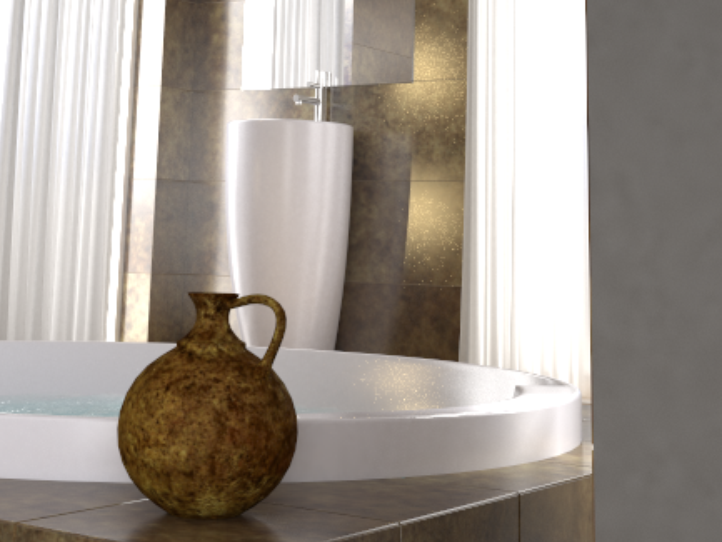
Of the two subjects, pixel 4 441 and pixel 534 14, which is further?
pixel 534 14

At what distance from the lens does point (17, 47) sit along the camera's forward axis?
16.0 ft

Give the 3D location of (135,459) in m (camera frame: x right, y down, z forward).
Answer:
(-0.28, 0.22, 1.86)

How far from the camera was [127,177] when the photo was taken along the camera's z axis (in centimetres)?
567

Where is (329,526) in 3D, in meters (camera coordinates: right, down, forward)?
(-0.04, 0.30, 1.89)

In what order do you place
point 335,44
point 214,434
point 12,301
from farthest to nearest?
point 335,44, point 12,301, point 214,434

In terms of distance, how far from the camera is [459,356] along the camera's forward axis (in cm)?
508

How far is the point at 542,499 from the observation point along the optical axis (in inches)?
89.8

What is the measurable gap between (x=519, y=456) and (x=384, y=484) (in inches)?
13.9

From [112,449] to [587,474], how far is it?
76cm

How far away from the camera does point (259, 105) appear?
560 cm

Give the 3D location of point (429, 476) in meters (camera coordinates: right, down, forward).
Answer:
(0.10, 0.30, 2.34)

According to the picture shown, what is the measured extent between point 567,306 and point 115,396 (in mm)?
1716

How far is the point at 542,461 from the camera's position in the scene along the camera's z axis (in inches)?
101

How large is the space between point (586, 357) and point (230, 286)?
148 centimetres

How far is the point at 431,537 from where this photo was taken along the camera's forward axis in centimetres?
200

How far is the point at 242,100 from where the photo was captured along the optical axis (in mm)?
5639

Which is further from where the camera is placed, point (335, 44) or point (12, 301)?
point (335, 44)

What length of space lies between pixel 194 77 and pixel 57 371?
7.34 ft

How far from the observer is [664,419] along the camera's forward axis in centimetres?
75

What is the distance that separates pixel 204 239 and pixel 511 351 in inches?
54.5

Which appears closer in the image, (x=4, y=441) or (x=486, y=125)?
(x=4, y=441)

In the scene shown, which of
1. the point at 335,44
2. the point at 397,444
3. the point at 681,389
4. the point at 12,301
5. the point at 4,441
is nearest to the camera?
the point at 681,389
